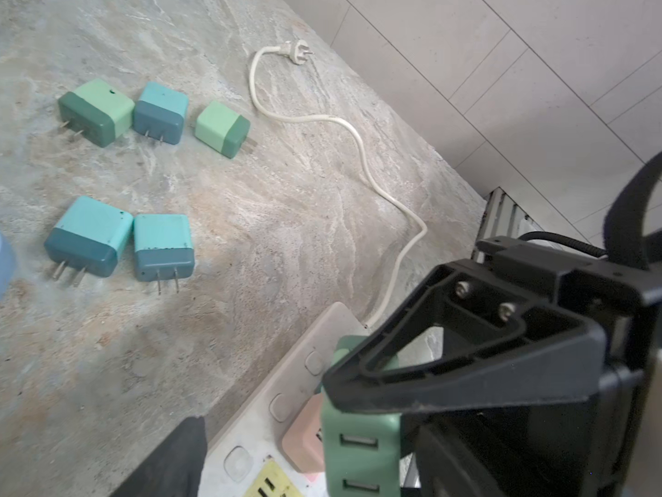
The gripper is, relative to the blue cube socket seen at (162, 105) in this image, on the right.
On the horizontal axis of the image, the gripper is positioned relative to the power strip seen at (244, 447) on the right.
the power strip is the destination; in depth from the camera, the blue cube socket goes closer
